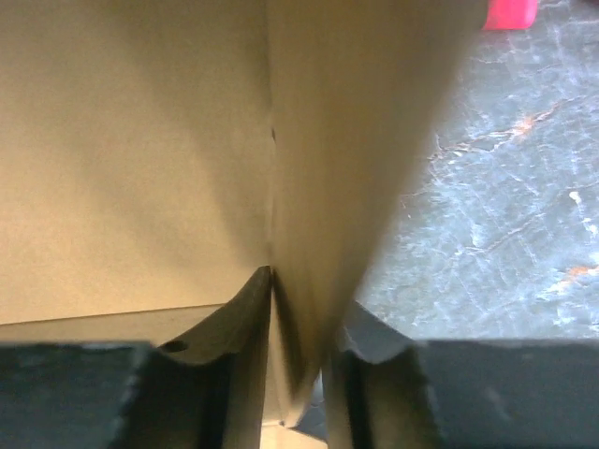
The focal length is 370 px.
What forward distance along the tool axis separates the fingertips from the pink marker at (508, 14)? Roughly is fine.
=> Around 16 cm forward.
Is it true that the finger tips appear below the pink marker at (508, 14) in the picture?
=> Yes.
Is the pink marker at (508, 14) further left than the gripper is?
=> No
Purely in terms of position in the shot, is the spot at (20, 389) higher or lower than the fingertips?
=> In the shot, the spot at (20, 389) appears lower than the fingertips.
